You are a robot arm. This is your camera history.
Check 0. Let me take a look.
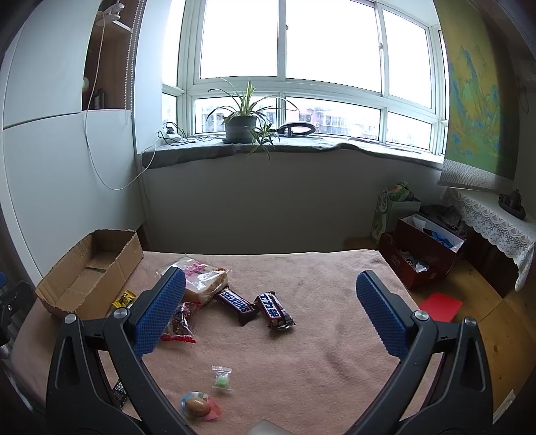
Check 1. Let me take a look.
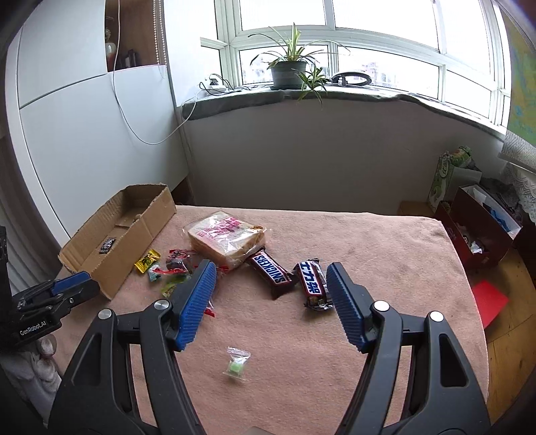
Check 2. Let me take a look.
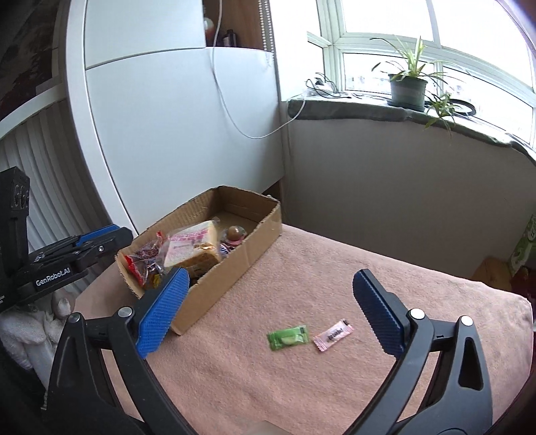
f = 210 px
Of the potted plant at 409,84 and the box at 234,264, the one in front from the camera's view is the box.
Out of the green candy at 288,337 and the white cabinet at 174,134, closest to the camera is the green candy.
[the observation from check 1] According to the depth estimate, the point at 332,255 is 30 centimeters from the camera.
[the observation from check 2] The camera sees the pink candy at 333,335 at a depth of 20 centimeters.
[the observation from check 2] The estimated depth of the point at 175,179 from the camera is 46 centimeters.
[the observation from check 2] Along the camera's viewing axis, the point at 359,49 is 93 centimeters out.
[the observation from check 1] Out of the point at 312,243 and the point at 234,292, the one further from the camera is the point at 312,243.
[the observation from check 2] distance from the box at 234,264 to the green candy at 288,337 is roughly 12 centimeters
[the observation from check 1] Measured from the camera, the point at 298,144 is 74 centimeters away.
